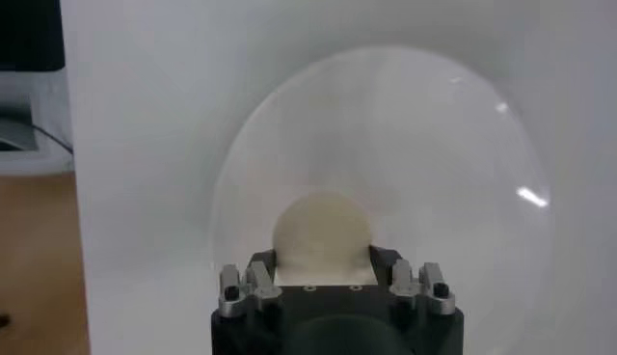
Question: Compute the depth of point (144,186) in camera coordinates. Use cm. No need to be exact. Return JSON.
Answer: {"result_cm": 26}

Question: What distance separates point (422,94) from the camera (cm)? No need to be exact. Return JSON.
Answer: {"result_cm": 28}

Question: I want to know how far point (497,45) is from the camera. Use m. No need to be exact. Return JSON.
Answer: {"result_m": 0.31}

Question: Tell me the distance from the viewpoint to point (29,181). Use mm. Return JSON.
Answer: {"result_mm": 905}

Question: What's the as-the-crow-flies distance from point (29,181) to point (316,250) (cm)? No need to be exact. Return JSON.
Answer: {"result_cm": 106}

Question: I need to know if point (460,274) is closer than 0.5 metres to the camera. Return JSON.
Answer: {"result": true}

